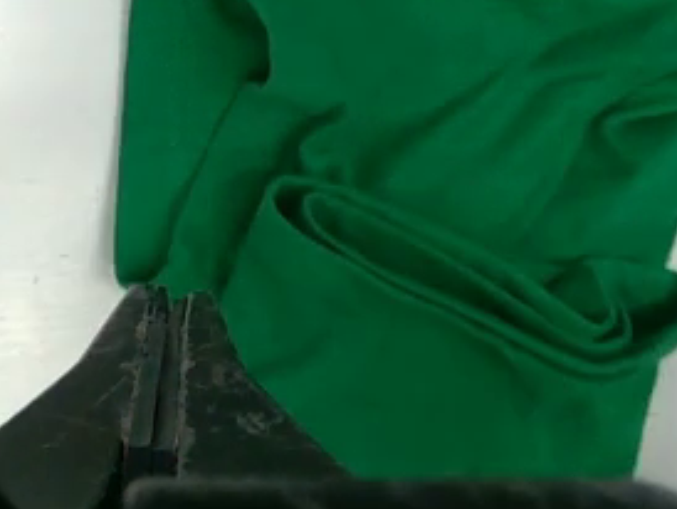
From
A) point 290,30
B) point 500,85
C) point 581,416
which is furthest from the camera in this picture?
point 581,416

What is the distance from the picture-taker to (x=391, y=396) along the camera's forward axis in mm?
307

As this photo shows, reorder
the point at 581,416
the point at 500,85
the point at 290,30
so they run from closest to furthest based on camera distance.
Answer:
the point at 290,30
the point at 500,85
the point at 581,416

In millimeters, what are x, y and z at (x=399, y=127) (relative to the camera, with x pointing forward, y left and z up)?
(287, -17, 38)

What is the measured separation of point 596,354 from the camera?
310 millimetres

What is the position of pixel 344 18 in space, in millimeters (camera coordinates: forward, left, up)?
(268, -1, 66)

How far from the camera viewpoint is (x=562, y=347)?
30.5 cm

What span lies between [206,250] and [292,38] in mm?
67

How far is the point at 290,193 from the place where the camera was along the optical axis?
28.5 cm

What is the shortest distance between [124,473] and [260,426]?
0.016 meters

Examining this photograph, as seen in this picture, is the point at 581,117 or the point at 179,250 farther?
the point at 581,117

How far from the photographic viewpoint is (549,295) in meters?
0.303

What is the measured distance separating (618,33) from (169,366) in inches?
8.92

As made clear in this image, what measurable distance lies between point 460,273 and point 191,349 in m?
0.186

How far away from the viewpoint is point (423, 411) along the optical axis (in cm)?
31.0

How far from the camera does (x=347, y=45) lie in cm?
27.1

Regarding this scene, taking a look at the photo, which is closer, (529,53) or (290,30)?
(290,30)

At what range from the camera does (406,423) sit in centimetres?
31.0

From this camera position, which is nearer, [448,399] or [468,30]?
[468,30]

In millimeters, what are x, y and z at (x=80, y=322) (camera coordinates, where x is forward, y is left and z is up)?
(285, 78, -20)

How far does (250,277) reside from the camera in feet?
0.958

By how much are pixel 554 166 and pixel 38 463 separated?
0.812 ft

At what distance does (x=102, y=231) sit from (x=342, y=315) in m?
0.077
